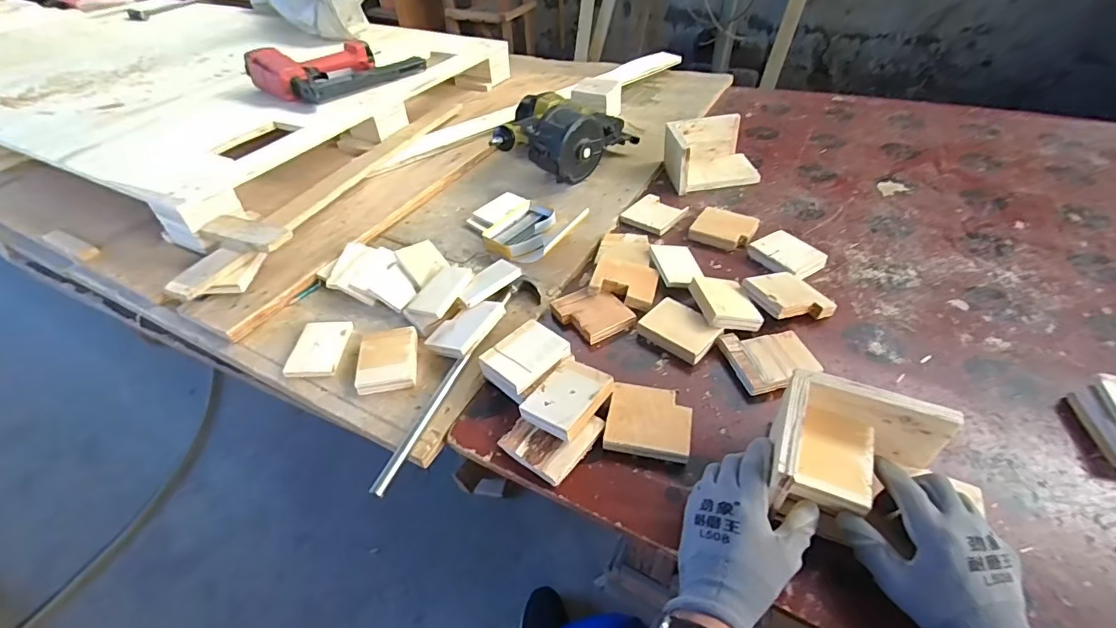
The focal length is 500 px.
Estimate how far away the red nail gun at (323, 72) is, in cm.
112.3
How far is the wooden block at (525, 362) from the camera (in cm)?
62.2
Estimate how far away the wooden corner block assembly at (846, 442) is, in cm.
45.6
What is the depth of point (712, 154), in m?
0.917
